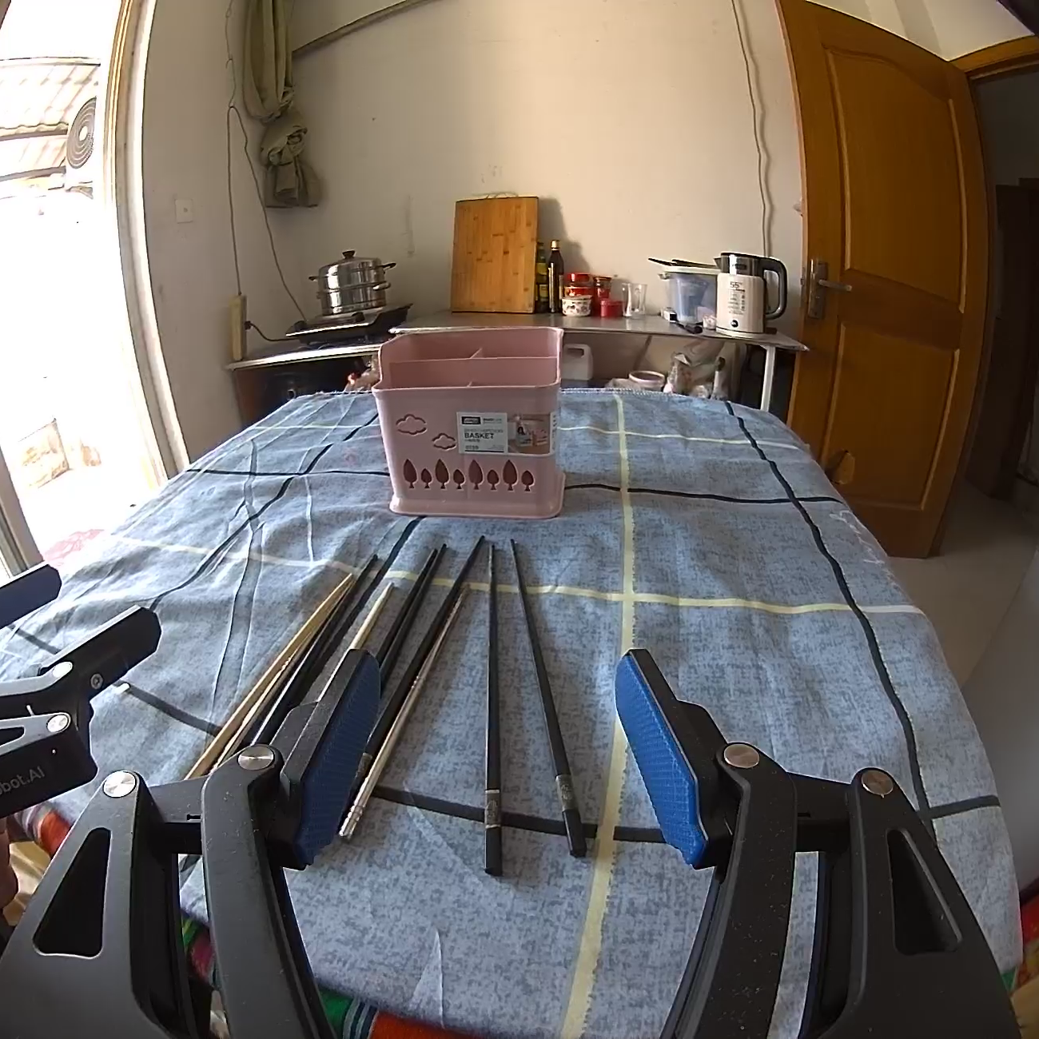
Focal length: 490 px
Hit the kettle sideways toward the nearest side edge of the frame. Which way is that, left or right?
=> right
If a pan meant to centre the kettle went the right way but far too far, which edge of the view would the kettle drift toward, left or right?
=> left
